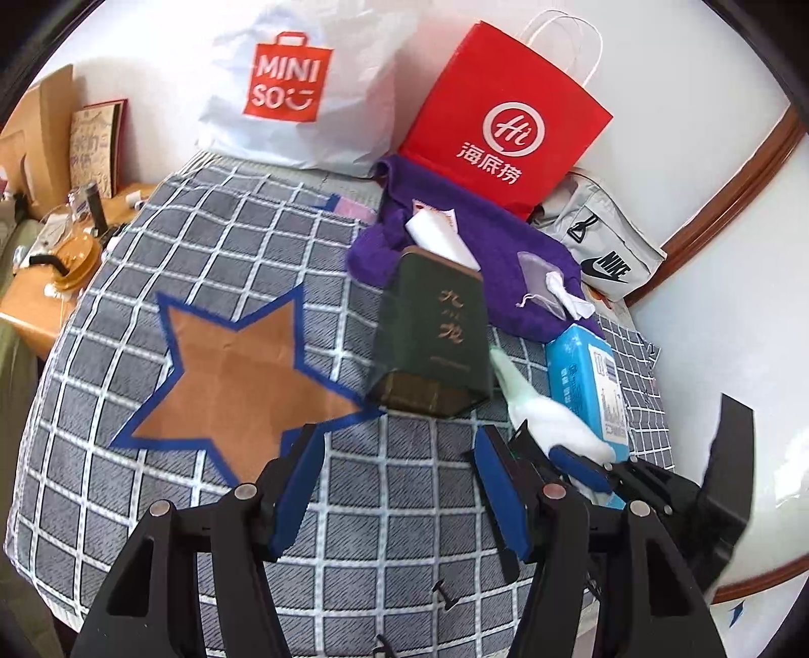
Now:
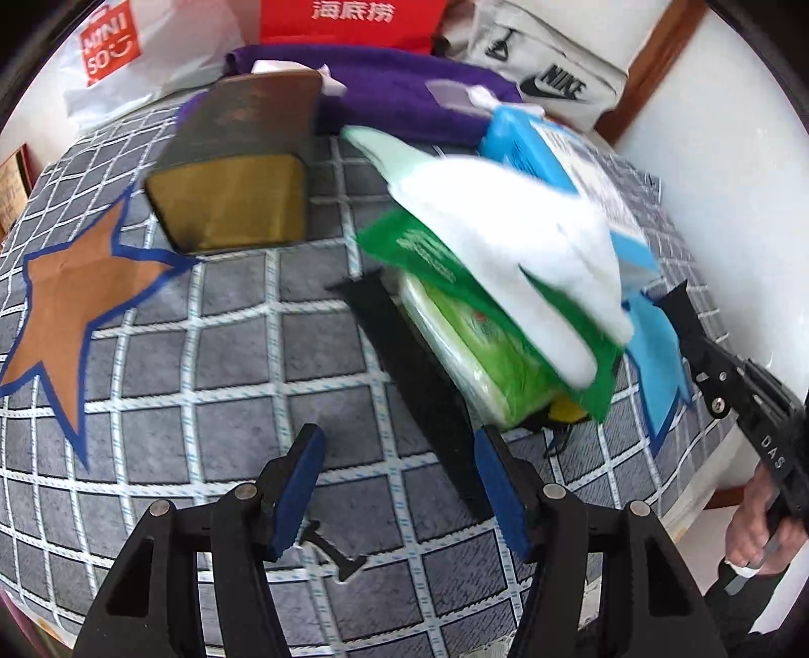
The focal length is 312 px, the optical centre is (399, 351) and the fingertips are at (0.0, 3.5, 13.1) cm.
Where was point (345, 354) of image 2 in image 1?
[466, 495]
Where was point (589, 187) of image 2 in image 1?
[607, 405]
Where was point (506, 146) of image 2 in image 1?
[568, 362]
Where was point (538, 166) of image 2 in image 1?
[584, 391]
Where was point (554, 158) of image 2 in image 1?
[594, 384]
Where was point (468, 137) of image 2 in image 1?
[543, 334]
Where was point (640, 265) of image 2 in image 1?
[620, 461]
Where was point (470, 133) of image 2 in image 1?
[545, 330]
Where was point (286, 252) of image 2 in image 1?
[439, 422]
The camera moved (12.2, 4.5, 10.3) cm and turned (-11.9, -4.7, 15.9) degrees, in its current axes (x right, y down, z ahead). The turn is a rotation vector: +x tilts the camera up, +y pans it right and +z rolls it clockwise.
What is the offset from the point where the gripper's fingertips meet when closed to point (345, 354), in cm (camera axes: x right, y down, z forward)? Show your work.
Match in image 1: (466, 495)
Lens distortion: too large to triangulate
Estimated depth ≈ 13.8 cm
Right of the camera = (x - centre x) × depth / focal length = (345 - 399) × 13.8 / 312 = -2.4 cm
Down from the camera = (y - centre y) × depth / focal length = (354 - 351) × 13.8 / 312 = 0.1 cm
From the fingertips = (right, down, depth) - fingertips = (-2.4, 0.1, 13.8) - (0.0, 3.5, 13.1) = (-2.4, -3.4, 0.7) cm
Between the fingers? no
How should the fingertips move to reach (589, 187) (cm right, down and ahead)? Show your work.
Match in image 1: (607, 405)
Lens distortion: too large to triangulate
Estimated depth ≈ 15.4 cm
Right of the camera ≈ 12.4 cm
Down from the camera ≈ -10.7 cm
From the fingertips = (right, down, depth) - fingertips = (12.4, -10.7, 15.4) - (0.0, 3.5, 13.1) = (12.4, -14.2, 2.3) cm
Between the fingers? no
